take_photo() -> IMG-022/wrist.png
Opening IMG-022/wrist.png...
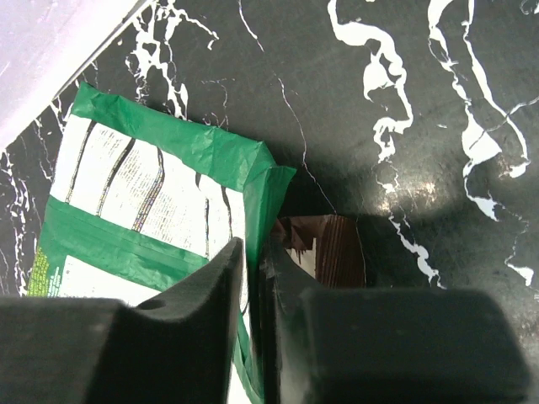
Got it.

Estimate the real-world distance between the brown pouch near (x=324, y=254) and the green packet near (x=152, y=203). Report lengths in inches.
That's roughly 4.7 inches.
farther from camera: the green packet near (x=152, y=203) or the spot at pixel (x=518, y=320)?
The green packet near (x=152, y=203) is the farther one.
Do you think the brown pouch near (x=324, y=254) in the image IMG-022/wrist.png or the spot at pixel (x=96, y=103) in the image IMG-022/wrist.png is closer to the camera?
The brown pouch near (x=324, y=254) in the image IMG-022/wrist.png.
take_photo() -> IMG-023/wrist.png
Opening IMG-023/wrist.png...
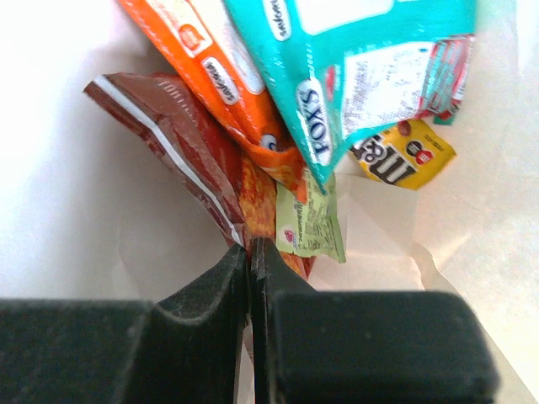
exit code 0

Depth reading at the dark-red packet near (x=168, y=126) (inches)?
4.9 inches or so.
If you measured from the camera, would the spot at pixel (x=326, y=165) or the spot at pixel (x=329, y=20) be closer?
The spot at pixel (x=329, y=20) is in front.
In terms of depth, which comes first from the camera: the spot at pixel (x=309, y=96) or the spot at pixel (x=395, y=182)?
The closer one is the spot at pixel (x=309, y=96).
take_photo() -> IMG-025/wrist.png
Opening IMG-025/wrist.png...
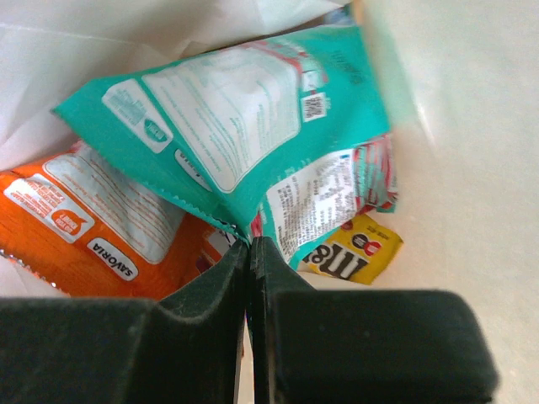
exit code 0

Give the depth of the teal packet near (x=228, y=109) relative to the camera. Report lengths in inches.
I'd estimate 5.9 inches.
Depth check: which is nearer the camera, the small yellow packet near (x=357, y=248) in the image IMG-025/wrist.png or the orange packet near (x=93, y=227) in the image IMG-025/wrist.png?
The nearer one is the orange packet.
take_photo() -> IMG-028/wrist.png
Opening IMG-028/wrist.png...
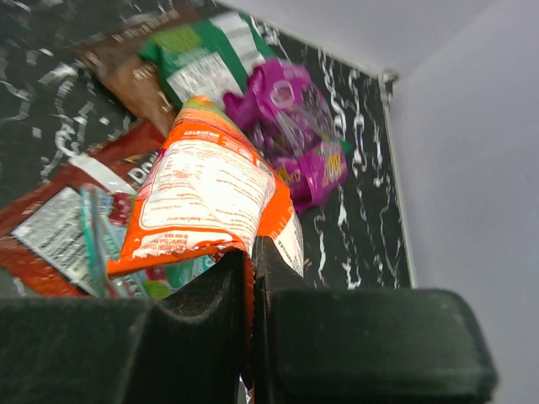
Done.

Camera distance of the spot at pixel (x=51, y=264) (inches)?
That's 10.0 inches.
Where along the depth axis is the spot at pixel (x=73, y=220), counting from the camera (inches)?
The spot at pixel (x=73, y=220) sits about 10.4 inches away.
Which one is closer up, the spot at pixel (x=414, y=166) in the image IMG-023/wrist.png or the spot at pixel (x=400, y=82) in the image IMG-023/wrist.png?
The spot at pixel (x=400, y=82) in the image IMG-023/wrist.png is closer to the camera.
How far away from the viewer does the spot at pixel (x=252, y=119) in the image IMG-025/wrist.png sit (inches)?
6.1 inches, roughly.
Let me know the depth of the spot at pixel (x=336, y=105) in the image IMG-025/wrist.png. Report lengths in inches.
That's 7.2 inches.
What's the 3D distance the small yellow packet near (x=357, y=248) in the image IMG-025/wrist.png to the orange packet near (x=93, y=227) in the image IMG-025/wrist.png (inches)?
My estimate is 7.0 inches.
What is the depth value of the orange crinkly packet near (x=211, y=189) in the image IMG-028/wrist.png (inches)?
Depth: 4.8 inches.
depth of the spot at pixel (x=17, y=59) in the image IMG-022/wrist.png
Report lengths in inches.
Roughly 11.7 inches.
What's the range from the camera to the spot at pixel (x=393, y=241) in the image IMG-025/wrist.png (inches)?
That's 9.6 inches.
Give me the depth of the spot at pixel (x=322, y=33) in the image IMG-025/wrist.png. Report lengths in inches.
Close to 7.2 inches.
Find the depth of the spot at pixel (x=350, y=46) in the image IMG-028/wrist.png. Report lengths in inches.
Maybe 22.9 inches.
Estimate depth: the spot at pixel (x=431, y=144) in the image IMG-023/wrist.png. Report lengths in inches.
It's roughly 9.7 inches from the lens.
